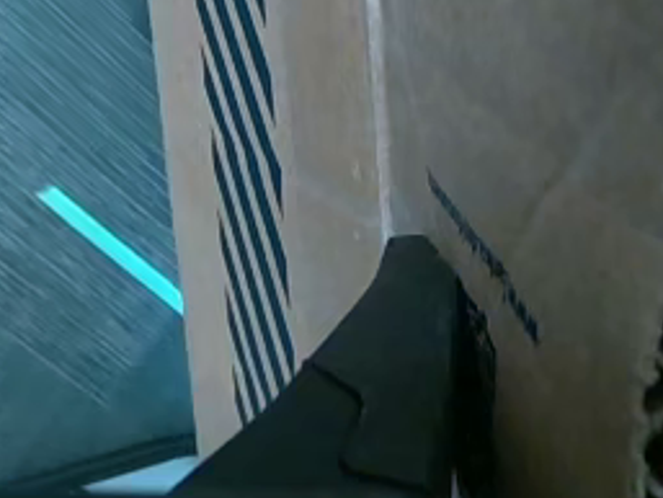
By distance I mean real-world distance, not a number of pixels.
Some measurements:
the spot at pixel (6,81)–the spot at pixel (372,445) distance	0.30 m
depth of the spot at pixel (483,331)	0.09 m
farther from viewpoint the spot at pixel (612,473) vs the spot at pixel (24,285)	the spot at pixel (24,285)
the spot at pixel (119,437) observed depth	0.37 m
